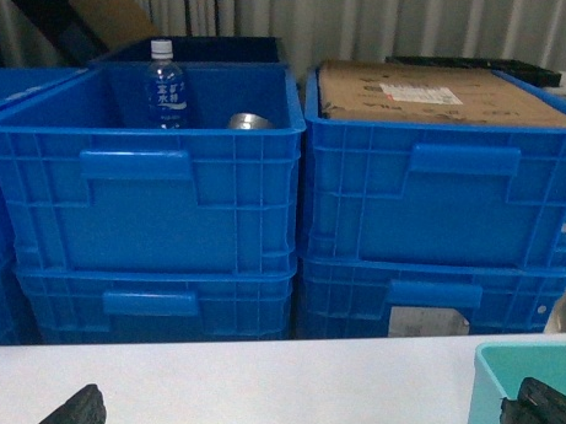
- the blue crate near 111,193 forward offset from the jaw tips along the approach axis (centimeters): 39.5
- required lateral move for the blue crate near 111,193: left
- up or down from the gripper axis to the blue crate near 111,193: down
